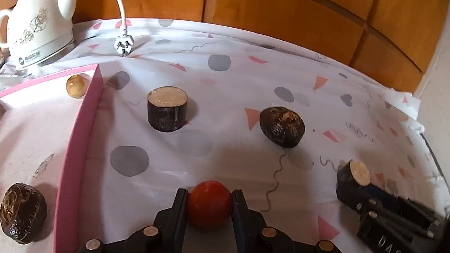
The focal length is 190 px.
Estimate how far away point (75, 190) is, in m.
0.099
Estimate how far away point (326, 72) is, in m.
0.334
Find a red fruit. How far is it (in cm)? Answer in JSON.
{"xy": [209, 202], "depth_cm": 10.5}
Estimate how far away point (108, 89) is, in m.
0.189
